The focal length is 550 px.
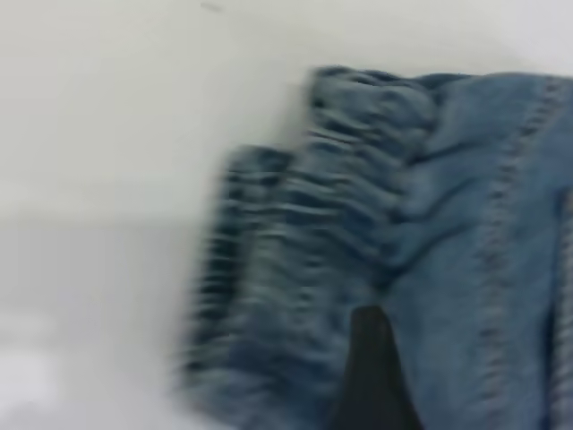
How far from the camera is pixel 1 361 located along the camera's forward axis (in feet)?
0.498

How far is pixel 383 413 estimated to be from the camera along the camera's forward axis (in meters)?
0.085

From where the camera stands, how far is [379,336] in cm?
11.0

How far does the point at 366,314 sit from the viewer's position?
0.404 feet

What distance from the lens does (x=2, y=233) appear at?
16.0 centimetres

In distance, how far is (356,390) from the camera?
3.62 inches
